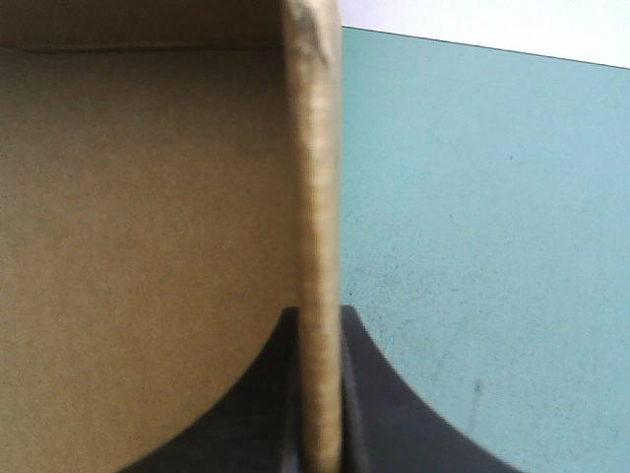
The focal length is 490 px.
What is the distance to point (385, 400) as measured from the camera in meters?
0.08

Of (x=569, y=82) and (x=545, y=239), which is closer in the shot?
(x=545, y=239)

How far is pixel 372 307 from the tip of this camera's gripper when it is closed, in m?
0.29

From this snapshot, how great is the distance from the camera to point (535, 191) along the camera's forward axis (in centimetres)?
45.4

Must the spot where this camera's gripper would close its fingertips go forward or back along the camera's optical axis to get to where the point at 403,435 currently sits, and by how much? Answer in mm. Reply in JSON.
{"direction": "back", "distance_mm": 54}

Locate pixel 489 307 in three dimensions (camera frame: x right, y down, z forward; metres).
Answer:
(0.146, 0.078, 0.405)

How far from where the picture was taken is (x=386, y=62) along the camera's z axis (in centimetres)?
54.0

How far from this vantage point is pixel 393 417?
0.07 metres

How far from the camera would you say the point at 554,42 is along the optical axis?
531mm

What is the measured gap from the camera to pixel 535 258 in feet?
1.39

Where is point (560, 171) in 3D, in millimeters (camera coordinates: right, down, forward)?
(233, -39, 462)

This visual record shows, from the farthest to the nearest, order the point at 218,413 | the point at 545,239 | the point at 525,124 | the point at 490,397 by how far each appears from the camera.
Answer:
1. the point at 525,124
2. the point at 545,239
3. the point at 490,397
4. the point at 218,413

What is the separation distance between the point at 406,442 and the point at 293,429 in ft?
0.05

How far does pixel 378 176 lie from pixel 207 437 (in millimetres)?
416

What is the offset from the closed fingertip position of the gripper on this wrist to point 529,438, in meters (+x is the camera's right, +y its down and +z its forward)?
(0.156, 0.132, 0.236)

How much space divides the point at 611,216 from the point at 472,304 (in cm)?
15.6

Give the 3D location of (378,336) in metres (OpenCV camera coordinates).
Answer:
(0.053, 0.100, 0.399)

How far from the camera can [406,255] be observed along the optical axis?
43.1 cm

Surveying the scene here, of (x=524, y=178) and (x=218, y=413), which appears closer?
(x=218, y=413)

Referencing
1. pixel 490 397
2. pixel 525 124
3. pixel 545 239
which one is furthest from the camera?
pixel 525 124

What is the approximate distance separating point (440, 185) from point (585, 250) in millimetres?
134

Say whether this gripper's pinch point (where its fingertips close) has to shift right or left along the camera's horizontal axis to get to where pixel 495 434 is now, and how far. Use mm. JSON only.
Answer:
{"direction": "right", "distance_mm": 132}

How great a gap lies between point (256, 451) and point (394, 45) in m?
0.54

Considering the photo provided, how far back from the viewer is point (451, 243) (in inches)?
17.07

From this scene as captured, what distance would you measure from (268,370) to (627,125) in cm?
52.0

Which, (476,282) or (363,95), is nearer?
(476,282)

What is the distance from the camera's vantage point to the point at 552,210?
0.44 metres
